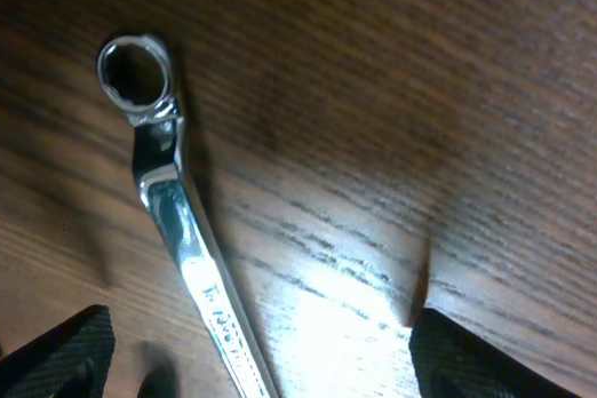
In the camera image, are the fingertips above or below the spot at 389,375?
above
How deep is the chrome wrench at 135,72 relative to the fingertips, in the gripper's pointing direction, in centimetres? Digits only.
0.9
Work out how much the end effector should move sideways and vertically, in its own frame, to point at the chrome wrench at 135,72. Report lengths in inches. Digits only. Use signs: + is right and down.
(-1.0, -2.4)
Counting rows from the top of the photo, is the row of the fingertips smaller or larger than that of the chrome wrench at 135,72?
larger
